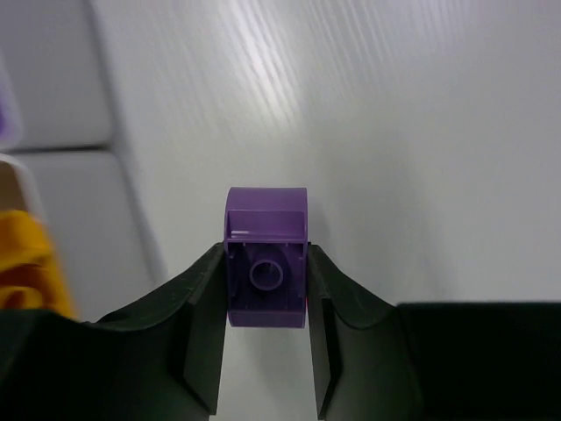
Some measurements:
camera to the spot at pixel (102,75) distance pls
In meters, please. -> About 0.182 meters.
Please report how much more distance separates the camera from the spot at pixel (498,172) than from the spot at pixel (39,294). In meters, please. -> About 0.054 meters.
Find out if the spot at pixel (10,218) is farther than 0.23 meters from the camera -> No.
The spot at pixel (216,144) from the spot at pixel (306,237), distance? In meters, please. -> About 0.086 meters.
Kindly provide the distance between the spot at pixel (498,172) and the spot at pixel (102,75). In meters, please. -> About 0.216 meters.
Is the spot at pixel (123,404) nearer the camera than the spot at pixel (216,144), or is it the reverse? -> The spot at pixel (123,404).
